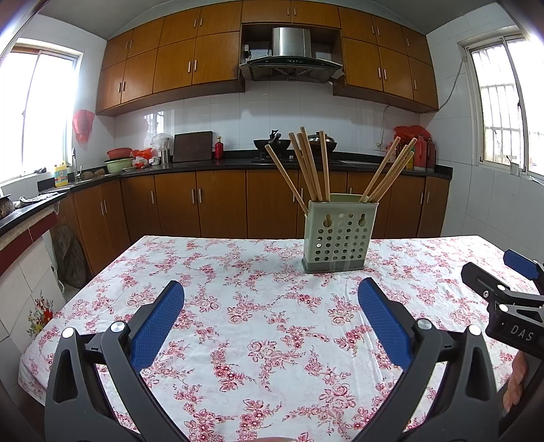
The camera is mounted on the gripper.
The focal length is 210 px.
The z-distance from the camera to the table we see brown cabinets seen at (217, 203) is 1.55 meters.
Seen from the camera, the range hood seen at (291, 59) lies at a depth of 1.30 meters.
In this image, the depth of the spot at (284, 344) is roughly 0.23 meters.
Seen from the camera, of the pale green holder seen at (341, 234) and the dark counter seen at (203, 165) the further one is the dark counter.
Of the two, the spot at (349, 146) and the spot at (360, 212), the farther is the spot at (349, 146).
